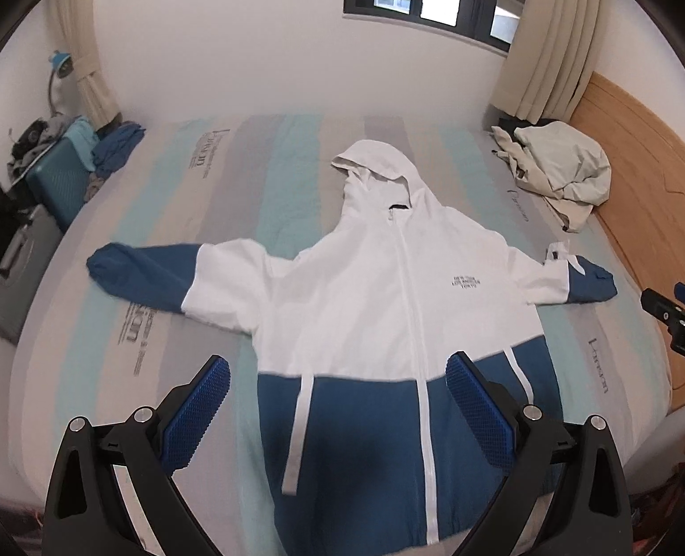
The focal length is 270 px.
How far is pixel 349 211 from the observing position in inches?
22.43

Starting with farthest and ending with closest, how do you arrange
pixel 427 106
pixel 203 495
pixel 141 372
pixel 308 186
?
1. pixel 427 106
2. pixel 308 186
3. pixel 141 372
4. pixel 203 495

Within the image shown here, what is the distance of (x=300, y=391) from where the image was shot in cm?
34.2

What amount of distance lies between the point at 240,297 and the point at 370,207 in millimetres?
334

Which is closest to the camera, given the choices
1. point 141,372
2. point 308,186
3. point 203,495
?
point 203,495

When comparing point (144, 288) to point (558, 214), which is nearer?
point (144, 288)

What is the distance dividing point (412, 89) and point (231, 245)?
2.794 feet

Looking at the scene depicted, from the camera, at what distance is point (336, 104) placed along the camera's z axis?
86.1 centimetres

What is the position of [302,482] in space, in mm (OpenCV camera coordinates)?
(-48, 250, 266)

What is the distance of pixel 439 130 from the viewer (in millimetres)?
858

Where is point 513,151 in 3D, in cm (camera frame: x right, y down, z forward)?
(60.8, -45.2, 76.7)

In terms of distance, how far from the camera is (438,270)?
1.652 feet

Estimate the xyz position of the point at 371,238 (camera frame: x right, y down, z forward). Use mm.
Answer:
(56, -77, 532)

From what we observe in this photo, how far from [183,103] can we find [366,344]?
3.457 feet

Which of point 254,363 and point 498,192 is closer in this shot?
point 254,363

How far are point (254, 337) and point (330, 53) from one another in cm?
90.4

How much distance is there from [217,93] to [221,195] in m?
0.52

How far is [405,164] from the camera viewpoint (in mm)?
666

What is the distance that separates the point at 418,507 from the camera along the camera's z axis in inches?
10.17

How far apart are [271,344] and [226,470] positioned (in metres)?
0.20

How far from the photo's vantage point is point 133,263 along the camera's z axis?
1.434 feet

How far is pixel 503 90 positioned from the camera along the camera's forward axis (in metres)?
0.71

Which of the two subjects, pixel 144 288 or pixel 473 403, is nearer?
pixel 473 403
